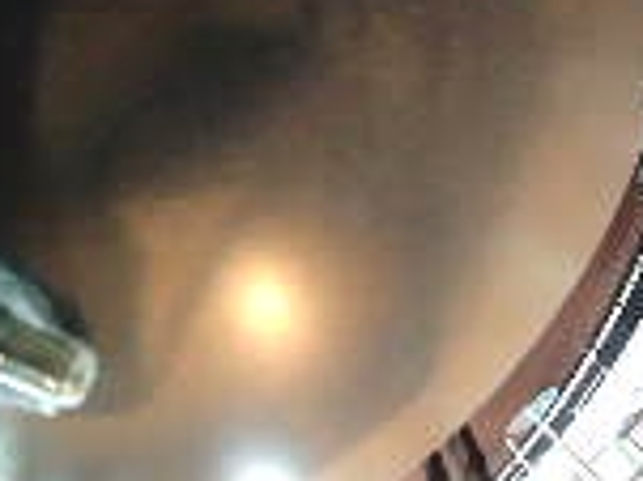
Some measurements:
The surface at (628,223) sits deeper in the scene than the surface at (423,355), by 138 cm.
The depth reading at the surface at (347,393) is 7 cm.
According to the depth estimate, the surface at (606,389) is 169 cm from the camera.
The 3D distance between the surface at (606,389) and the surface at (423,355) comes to 289 cm.
